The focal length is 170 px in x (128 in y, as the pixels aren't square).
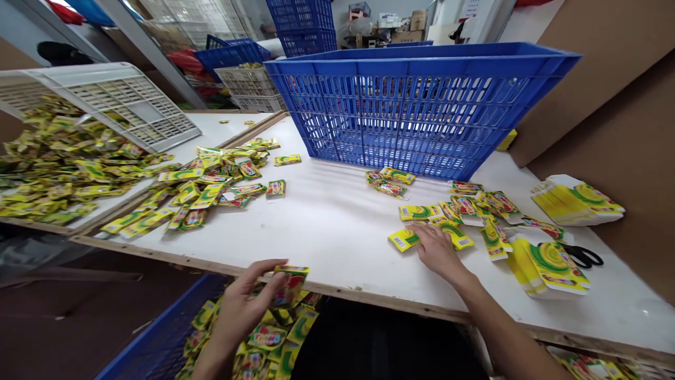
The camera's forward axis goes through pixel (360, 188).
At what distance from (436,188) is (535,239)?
0.282 m

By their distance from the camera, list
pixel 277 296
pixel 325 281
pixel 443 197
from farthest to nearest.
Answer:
pixel 443 197, pixel 325 281, pixel 277 296

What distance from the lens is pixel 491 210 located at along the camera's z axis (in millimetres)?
474

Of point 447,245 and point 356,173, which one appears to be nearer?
point 447,245

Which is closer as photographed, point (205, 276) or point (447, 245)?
point (447, 245)

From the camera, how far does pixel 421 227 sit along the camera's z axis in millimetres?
377

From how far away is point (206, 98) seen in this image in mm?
2389

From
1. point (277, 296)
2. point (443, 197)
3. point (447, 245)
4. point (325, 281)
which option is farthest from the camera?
point (443, 197)

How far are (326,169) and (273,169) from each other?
23.1 centimetres

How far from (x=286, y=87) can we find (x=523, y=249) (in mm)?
799

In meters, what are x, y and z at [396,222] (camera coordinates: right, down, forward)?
(0.100, 0.126, 0.469)

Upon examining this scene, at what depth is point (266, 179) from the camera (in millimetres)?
658

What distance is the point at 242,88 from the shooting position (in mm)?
1762

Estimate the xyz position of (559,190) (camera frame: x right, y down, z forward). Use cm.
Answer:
(53.1, 0.8, 44.6)

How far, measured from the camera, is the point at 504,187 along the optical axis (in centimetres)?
58.6

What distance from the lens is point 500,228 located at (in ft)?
1.312

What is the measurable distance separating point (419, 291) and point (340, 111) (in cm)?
63.5

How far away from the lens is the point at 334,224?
0.472m

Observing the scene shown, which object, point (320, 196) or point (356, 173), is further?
point (356, 173)

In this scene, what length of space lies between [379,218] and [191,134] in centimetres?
118.1

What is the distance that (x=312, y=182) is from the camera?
625 millimetres

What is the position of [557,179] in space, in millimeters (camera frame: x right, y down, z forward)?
(553, -33, 470)

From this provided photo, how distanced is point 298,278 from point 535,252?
1.535 ft
